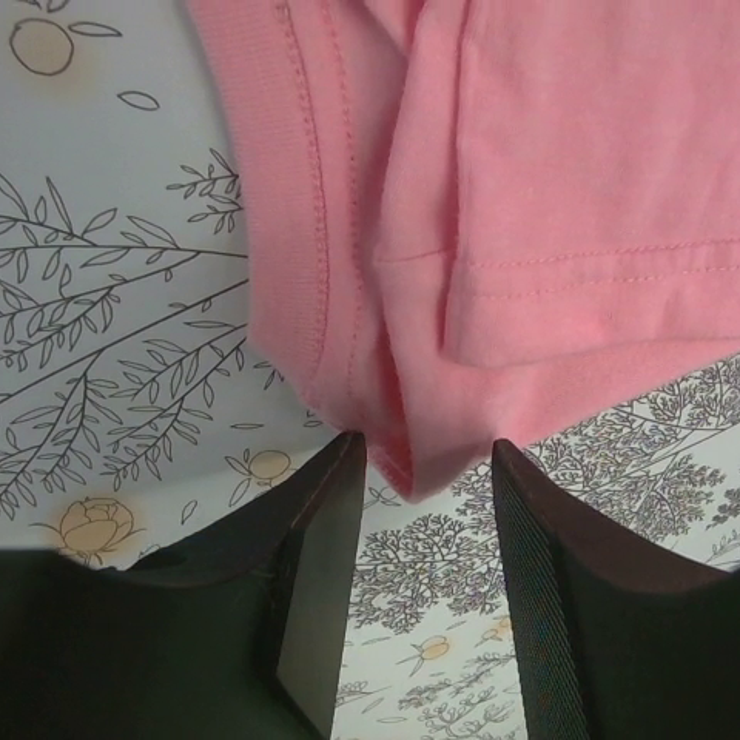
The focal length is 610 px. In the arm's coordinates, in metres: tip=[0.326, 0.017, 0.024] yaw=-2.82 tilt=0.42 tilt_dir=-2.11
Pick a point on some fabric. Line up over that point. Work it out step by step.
Fabric: at (528, 208)
Going straight down, the gripper lands at: (423, 448)
Gap right in the image: about 0.024 m
Gap up in the image: about 0.056 m
Image right, in the arm's axes = (cos(yaw), sin(yaw)) = (cos(-2.82), sin(-2.82)) = (-0.949, -0.316)
Image up, in the arm's axes = (-sin(yaw), cos(yaw)) = (0.316, -0.949)
Move = gap right * image right + gap up * image up = 0.024 * (-0.949, -0.316) + 0.056 * (0.316, -0.949) = (-0.005, -0.061) m
New position = tip + move = (0.326, 0.017) + (-0.005, -0.061) = (0.321, -0.044) m
Distance to move = sqrt((-0.005)^2 + (-0.061)^2) = 0.061 m
Lined up before moving (within 0.02 m)? 0.061 >= 0.02, so no
